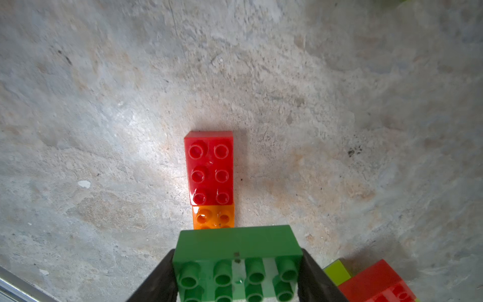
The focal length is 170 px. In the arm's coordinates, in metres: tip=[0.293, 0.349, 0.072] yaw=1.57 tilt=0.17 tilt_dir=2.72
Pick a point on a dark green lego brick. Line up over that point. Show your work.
Dark green lego brick: at (217, 255)
Where the gripper would land: (235, 256)
Error right in the image ≈ -0.010 m
Error up in the image ≈ 0.011 m
Image right, in the arm's axes = (cos(yaw), sin(yaw)) = (cos(1.57), sin(1.57)) = (0.001, 1.000)
Image up, in the arm's axes = (-sin(yaw), cos(yaw)) = (-1.000, 0.001)
Move = error right · image right + error up · image up = -0.010 · (0.001, 1.000) + 0.011 · (-1.000, 0.001) = (-0.011, -0.010) m
Target = tip + move = (0.293, 0.349) + (-0.011, -0.010) = (0.282, 0.339) m
Distance to move = √((-0.011)² + (-0.010)²) = 0.015 m
Lined up before moving (within 0.02 m)? 0.015 < 0.02, so yes
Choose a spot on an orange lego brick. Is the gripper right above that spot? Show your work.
Orange lego brick: at (210, 216)
Where the gripper would land: (235, 256)
Error right in the image ≈ -0.017 m
Error up in the image ≈ 0.002 m
Image right, in the arm's axes = (cos(yaw), sin(yaw)) = (cos(1.57), sin(1.57)) = (0.001, 1.000)
Image up, in the arm's axes = (-sin(yaw), cos(yaw)) = (-1.000, 0.001)
Move = error right · image right + error up · image up = -0.017 · (0.001, 1.000) + 0.002 · (-1.000, 0.001) = (-0.002, -0.017) m
Target = tip + move = (0.293, 0.349) + (-0.002, -0.017) = (0.291, 0.332) m
Distance to move = √((-0.002)² + (-0.017)²) = 0.017 m
Lined up (within 0.02 m)? 0.017 < 0.02, so yes
